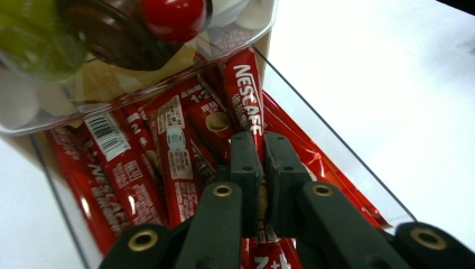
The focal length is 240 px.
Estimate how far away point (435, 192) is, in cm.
18.3
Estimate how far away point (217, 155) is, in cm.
12.7
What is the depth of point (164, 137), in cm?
12.7
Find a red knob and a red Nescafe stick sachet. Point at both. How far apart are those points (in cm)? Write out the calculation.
Red knob: at (175, 18), depth ~ 6.4 cm
Red Nescafe stick sachet: at (104, 215), depth ~ 10.1 cm
Gap in the image plane ~ 7.6 cm
Depth gap = 10.1 - 6.4 = 3.7 cm
Distance = sqrt(gap in the image plane**2 + depth gap**2) = sqrt(7.6**2 + 3.7**2) = 8.5 cm
